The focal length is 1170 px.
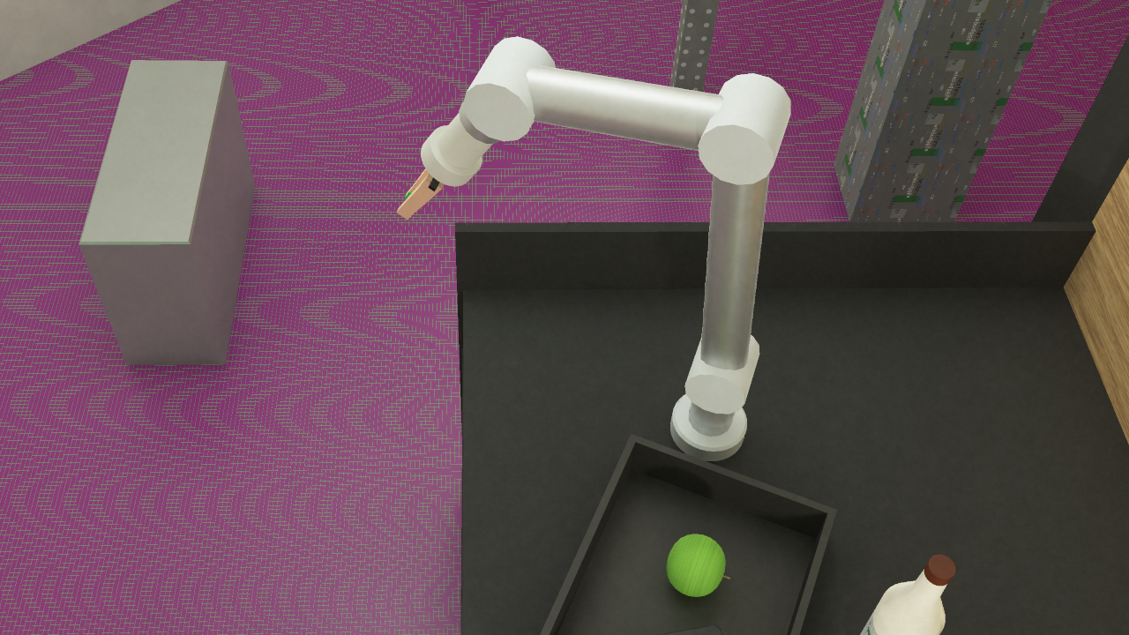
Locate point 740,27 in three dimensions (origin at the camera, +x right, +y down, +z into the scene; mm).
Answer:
(510, -840, 3403)

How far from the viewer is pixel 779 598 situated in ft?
5.211

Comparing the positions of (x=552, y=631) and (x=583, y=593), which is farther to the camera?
(x=583, y=593)

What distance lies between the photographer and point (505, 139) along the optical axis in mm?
1396

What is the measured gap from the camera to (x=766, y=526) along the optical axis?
5.438 ft

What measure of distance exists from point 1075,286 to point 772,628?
2.705 ft

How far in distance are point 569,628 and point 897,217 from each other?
172.4 cm

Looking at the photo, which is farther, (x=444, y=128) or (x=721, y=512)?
(x=721, y=512)

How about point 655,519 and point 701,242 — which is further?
point 701,242

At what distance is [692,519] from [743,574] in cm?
10.4

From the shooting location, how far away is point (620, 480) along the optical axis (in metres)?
1.632

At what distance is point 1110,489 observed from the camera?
172.8 cm

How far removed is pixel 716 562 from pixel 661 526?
131 mm

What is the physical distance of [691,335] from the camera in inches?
73.69

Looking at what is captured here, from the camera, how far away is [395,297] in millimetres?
2701

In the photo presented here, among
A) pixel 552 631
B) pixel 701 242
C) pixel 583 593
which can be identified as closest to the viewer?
pixel 552 631

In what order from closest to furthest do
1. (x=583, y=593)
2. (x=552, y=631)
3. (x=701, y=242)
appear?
(x=552, y=631) < (x=583, y=593) < (x=701, y=242)

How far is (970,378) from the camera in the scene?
1845 mm

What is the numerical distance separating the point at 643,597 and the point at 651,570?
43 mm

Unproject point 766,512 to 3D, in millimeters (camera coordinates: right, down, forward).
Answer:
(285, 275, 1650)

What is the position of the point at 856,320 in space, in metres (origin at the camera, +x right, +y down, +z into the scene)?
(0.476, 0.005, 1.908)

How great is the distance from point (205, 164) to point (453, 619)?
104.0cm

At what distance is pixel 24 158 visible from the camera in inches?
115.16
